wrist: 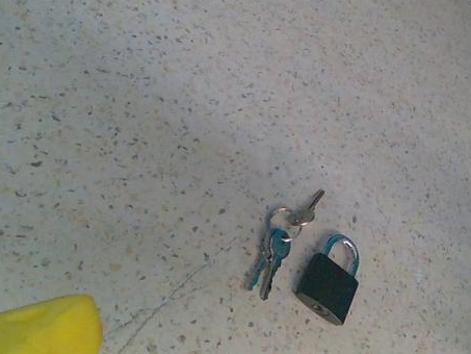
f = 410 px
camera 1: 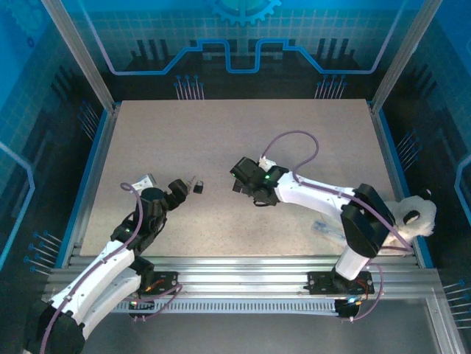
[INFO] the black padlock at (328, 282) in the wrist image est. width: 1.3 inches
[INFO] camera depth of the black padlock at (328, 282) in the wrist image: 9.0 inches
